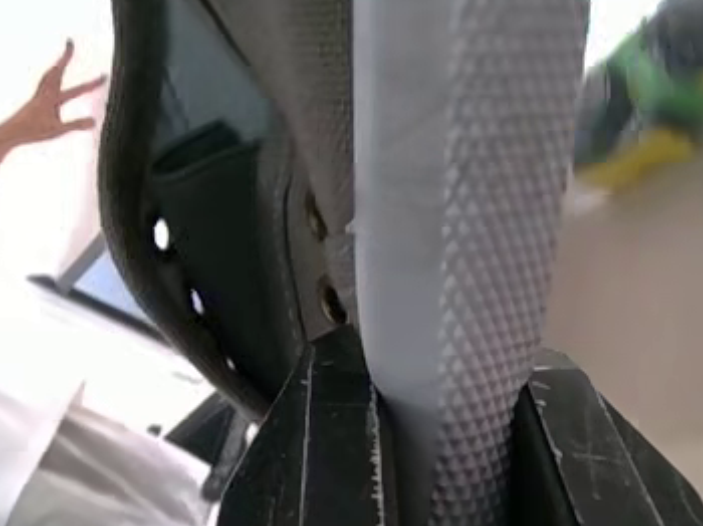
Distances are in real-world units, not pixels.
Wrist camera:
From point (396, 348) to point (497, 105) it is 0.022 metres.
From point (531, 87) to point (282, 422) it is 0.036 metres.
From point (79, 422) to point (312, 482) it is 0.948 metres.
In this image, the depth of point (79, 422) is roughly 0.937 metres.
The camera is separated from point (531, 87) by 0.068 metres.
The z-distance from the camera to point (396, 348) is 0.068 metres.
